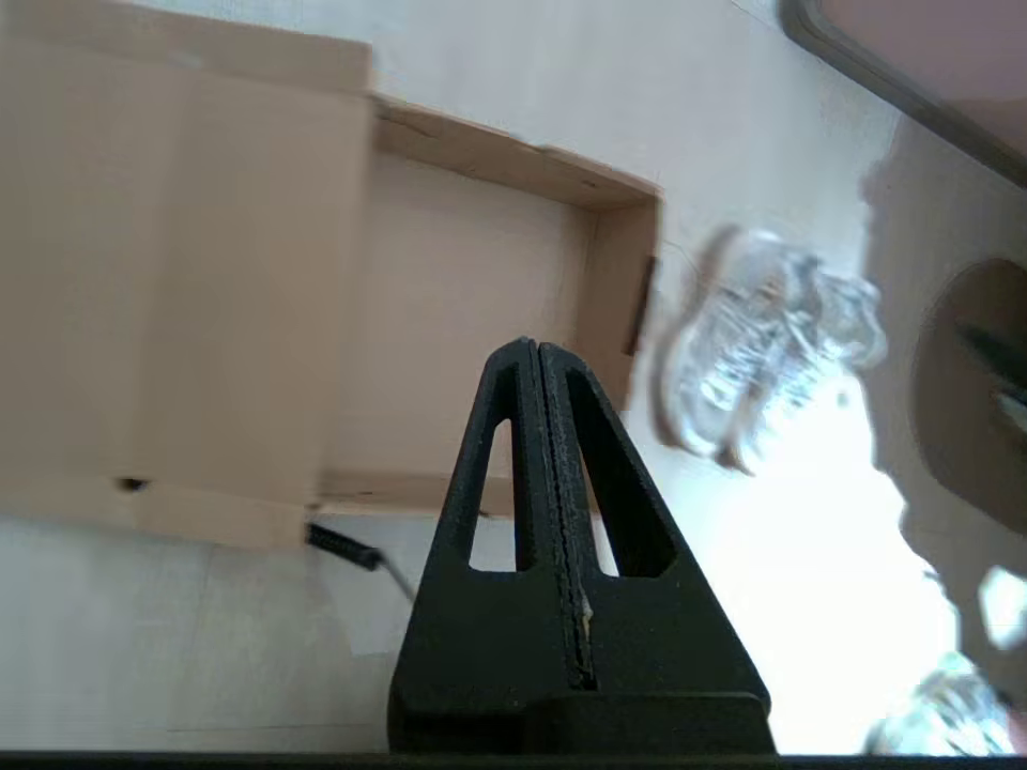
1. Should a rope on the shoebox be pulled leftwards to centre it in the frame?
no
2. Which would survive longer if the image were gradually cropped from the right: the shoe or the shoebox?
the shoebox
3. If I add a logo on one half, which half makes it overlap the shoe, right or left?
right
4. To stretch a string straight from the camera to one object, which needs the shorter string, the shoebox or the shoe?
the shoebox
